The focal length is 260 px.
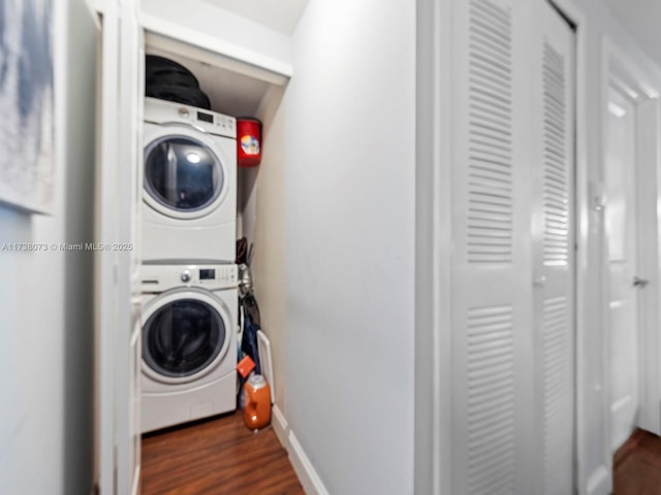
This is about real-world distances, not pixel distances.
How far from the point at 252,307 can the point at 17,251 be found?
175cm

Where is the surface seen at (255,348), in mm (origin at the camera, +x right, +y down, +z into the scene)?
(-564, 758, 1953)

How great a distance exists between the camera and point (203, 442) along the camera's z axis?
1.52m

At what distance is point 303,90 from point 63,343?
1.40 meters

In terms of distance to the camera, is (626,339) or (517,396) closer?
(517,396)

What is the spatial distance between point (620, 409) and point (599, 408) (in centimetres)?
65

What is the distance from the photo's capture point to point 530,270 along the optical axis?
2.82ft

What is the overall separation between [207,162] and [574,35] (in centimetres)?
202

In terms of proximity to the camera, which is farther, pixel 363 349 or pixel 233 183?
pixel 233 183

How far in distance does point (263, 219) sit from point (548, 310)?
172cm

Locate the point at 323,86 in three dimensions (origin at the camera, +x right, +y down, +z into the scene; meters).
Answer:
(-0.03, -0.71, 1.15)

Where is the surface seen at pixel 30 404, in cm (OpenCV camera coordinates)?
(-63, 33, 55)

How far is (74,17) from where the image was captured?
2.56ft

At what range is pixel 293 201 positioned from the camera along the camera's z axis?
1443 mm

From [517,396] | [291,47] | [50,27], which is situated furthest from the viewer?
[291,47]

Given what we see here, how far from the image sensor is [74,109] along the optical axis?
0.82 metres

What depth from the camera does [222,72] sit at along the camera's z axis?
1.74 metres

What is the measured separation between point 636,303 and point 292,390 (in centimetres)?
224

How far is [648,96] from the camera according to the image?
1557 mm

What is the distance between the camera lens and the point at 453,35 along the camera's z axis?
0.68m

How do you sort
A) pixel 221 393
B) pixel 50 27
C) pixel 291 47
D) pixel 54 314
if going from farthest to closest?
pixel 221 393
pixel 291 47
pixel 54 314
pixel 50 27

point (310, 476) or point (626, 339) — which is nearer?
point (310, 476)

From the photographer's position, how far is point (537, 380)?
2.95 ft
